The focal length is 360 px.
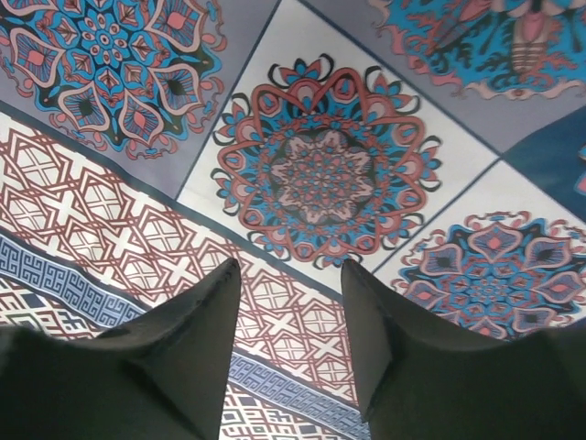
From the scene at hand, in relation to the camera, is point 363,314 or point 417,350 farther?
point 363,314

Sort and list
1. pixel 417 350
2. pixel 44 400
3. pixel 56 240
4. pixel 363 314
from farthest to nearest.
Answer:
1. pixel 56 240
2. pixel 363 314
3. pixel 417 350
4. pixel 44 400

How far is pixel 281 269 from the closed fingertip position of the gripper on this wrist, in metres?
0.065

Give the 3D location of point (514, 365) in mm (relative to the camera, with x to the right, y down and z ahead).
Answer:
(25, 16, 39)

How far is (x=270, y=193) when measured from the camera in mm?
185

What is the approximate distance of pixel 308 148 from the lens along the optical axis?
16.9cm

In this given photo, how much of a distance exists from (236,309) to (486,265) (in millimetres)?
139

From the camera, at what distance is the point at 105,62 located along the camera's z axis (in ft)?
0.520

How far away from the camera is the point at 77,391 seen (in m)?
0.044

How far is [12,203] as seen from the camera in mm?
212

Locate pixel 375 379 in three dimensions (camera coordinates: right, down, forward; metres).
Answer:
(0.020, 0.039, 0.089)

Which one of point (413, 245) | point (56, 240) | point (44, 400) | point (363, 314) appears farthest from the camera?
point (56, 240)

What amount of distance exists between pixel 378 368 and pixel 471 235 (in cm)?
12.4

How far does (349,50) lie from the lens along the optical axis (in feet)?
0.469

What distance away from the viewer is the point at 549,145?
0.502 feet

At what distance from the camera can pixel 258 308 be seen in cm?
23.5

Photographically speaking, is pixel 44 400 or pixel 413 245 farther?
pixel 413 245

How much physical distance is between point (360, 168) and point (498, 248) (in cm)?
8.7

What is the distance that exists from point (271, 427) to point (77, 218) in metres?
0.245

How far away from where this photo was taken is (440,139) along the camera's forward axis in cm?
15.8

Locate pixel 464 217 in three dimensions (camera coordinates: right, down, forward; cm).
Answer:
(8.6, -0.2, 17.9)

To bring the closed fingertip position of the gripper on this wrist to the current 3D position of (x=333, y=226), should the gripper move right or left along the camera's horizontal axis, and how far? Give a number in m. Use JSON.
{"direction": "right", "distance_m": 0.022}

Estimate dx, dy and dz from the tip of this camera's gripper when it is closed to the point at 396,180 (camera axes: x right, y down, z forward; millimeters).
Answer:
(51, -38, 22)

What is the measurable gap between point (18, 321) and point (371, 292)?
0.306 metres

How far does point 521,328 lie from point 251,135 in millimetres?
197

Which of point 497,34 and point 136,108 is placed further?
point 136,108

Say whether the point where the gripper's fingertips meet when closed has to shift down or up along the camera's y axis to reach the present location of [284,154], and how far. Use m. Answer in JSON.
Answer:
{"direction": "up", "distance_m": 0.050}
